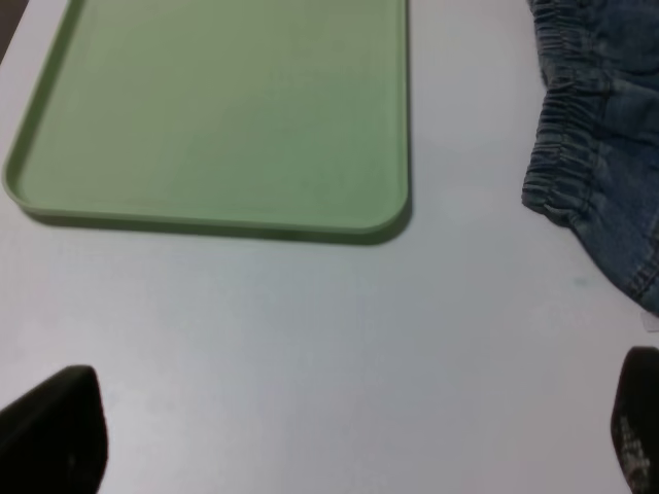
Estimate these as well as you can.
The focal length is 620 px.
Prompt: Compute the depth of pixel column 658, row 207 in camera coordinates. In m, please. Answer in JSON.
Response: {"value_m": 0.42}

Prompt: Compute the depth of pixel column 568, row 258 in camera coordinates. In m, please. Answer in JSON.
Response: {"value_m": 0.41}

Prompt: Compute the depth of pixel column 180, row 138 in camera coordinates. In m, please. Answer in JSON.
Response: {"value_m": 0.44}

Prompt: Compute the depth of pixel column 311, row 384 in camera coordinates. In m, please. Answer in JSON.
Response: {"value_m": 0.36}

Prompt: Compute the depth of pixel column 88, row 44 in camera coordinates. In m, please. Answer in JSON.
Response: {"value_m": 0.48}

